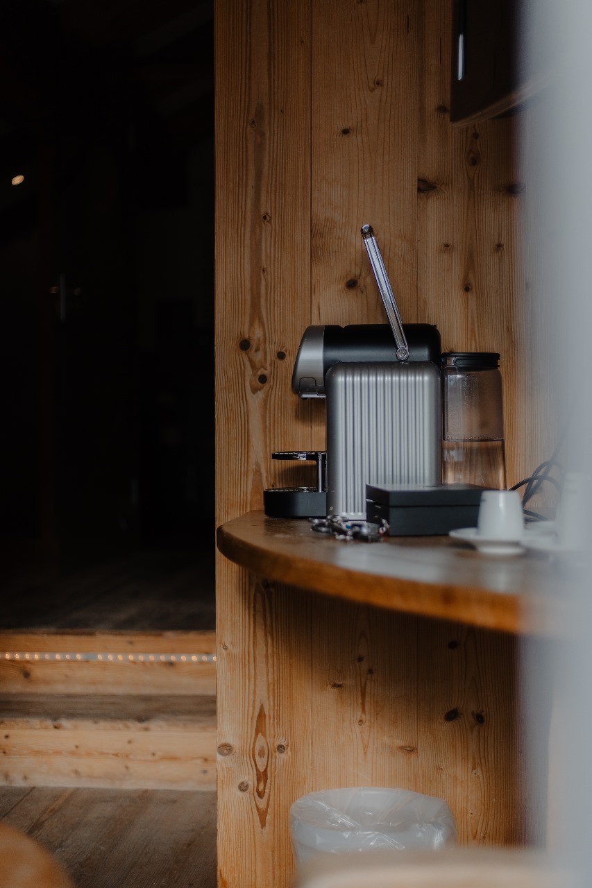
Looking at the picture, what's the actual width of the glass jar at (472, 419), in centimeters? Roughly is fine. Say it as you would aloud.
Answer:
Ten centimetres.
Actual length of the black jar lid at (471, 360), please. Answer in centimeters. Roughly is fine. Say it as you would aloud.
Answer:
Nine centimetres.
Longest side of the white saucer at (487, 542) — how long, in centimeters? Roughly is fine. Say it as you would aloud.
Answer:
Nine centimetres.
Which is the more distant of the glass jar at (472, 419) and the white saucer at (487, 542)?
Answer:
The glass jar.
